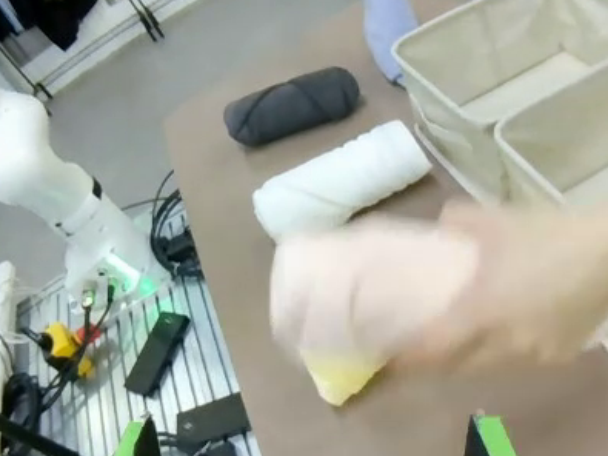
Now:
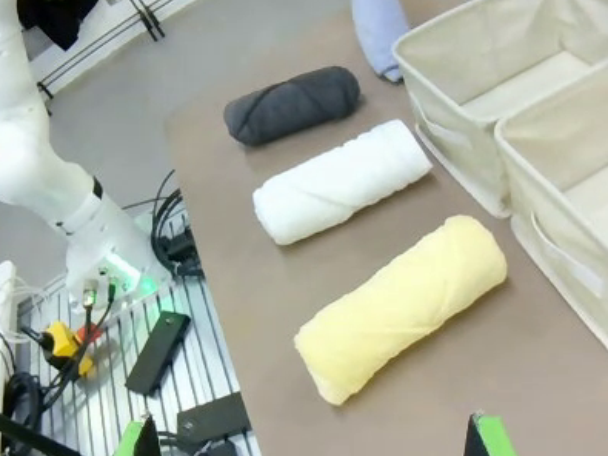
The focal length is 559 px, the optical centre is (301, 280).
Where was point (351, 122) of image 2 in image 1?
[351, 123]
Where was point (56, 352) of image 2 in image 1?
[55, 352]
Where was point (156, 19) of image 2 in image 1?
[155, 19]
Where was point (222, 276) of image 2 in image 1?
[221, 277]
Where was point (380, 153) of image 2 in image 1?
[380, 154]
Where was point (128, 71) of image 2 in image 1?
[127, 72]
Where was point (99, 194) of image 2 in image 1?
[98, 195]
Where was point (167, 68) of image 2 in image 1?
[166, 69]
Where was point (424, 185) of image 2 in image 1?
[423, 186]
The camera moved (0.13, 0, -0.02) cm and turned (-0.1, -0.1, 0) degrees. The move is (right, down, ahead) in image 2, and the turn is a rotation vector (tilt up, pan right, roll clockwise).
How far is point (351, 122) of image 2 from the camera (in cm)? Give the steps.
In image 1: (351, 123)
Lens distortion: small
With the camera's turn undone = (351, 123) rotated by (0.1, 0.1, 0) degrees = (352, 122)
Parallax in x = 352 − 351 = 1 px, too small to triangulate
Depth ≈ 81.7 cm
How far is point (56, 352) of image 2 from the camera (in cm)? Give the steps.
In image 1: (55, 352)
Lens distortion: too large to triangulate
Depth ≈ 90.9 cm
